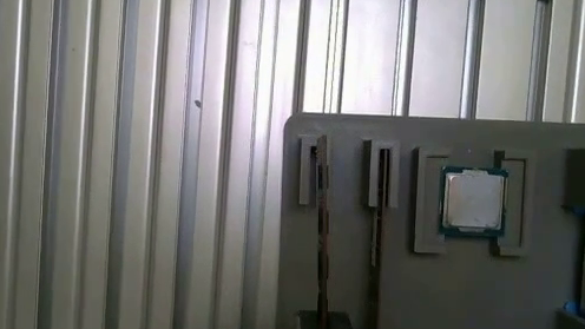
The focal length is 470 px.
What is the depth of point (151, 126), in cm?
26.7
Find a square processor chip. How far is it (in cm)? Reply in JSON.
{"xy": [472, 203], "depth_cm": 25.1}
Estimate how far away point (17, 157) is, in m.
0.267
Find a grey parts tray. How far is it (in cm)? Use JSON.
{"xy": [474, 301], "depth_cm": 26.5}
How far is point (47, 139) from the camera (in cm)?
26.7
